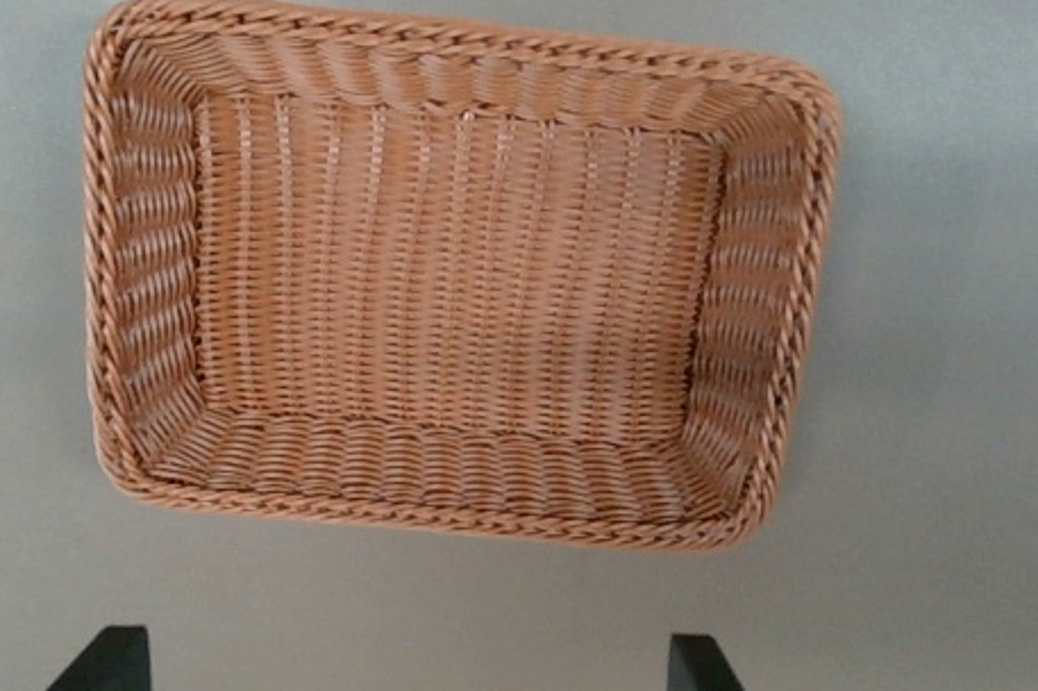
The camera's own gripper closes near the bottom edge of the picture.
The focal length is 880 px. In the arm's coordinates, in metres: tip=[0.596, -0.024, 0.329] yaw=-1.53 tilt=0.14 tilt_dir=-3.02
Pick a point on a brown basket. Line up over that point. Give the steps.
Brown basket: at (462, 276)
Spot straight below the gripper: (440, 327)
Error right in the picture ≈ 0.012 m
Error up in the picture ≈ 0.029 m
Picture right, in the arm's axes = (cos(yaw), sin(yaw)) = (cos(-1.53), sin(-1.53)) = (0.041, -0.999)
Picture up, in the arm's axes = (-sin(yaw), cos(yaw)) = (0.999, 0.041)
Move = error right × picture right + error up × picture up = 0.012 × (0.041, -0.999) + 0.029 × (0.999, 0.041) = (0.029, -0.011) m
Goal = tip + move = (0.596, -0.024) + (0.029, -0.011) = (0.625, -0.035) m
Distance to move = √(0.029² + (-0.011)²) = 0.031 m
Lined up before the move (within 0.02 m)? 0.031 ≥ 0.02, so no
